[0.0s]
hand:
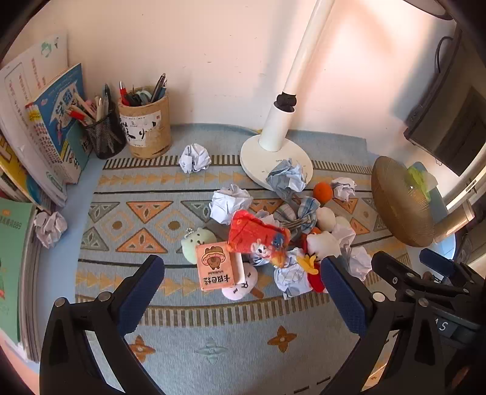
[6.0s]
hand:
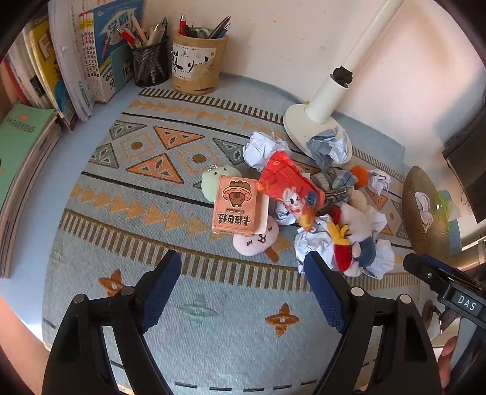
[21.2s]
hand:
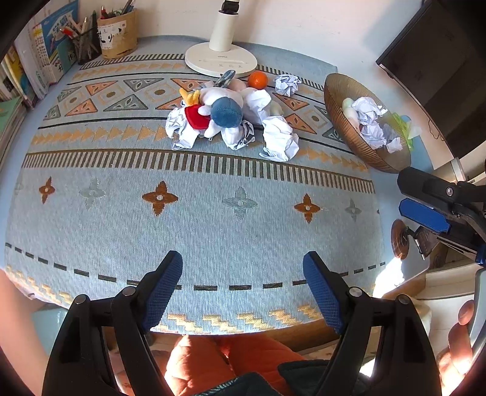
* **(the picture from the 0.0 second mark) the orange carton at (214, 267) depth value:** 208 millimetres
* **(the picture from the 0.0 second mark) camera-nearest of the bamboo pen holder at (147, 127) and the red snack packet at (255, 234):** The red snack packet
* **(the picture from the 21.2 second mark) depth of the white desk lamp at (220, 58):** 304 millimetres
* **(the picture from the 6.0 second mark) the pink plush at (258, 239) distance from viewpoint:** 196 millimetres
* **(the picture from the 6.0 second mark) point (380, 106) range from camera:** 312 millimetres
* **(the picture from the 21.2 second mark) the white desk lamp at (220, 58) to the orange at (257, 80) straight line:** 110 millimetres
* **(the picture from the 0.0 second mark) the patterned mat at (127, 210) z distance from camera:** 275 millimetres
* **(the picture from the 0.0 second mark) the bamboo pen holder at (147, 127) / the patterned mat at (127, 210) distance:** 145 millimetres
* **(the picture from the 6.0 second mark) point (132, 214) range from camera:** 201 millimetres
